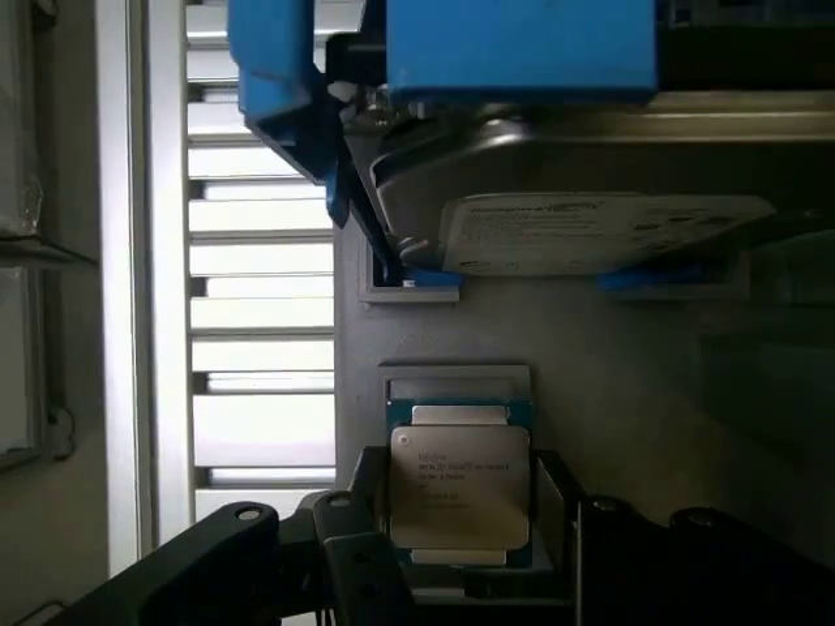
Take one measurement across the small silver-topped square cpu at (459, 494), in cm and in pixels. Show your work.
True span: about 3.3 cm
Endpoints: (459, 425), (459, 549)
Span in the image = 549 - 425 = 124 px
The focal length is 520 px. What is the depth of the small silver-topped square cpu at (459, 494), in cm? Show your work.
Distance from the camera = focal length * true span / span in the image = 520 * 3.3 / 124 = 13.8 cm
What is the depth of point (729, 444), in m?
0.199
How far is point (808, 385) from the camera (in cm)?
14.1
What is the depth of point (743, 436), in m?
0.198
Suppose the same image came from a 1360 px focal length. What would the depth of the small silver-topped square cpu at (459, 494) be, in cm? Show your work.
Distance from the camera = focal length * true span / span in the image = 1360 * 3.3 / 124 = 36.2 cm
